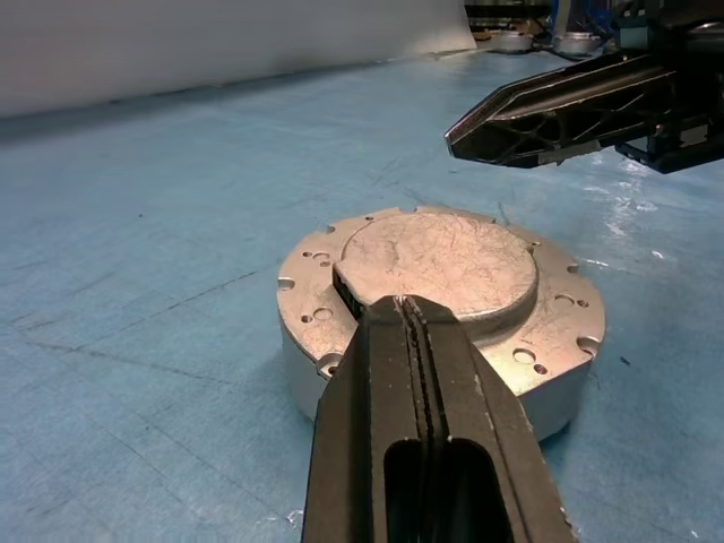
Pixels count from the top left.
Say which is more distant from the camera: the spot at (301,121) or the spot at (449,227). Reply in plain English.
Answer:
Depth comparison of the spot at (301,121) and the spot at (449,227): the farther is the spot at (301,121).
Looking at this photo, what's the depth of the spot at (286,197)? Reply in plain English.
Answer:
The spot at (286,197) appears at a camera distance of 11.4 inches.
Identify whichever of the spot at (175,457) and the spot at (474,188) lies farther from the camera. Reply in plain English.
Answer:
Checking the spot at (175,457) against the spot at (474,188), the farther from the camera turns out to be the spot at (474,188).
Distance of the spot at (54,389) from the lens? Reply in plain English.
Answer:
The spot at (54,389) appears at a camera distance of 5.8 inches.
Where along the depth axis is the spot at (503,189), counting from the camera? Reply in plain English.
Answer:
The spot at (503,189) has a depth from the camera of 12.0 inches.
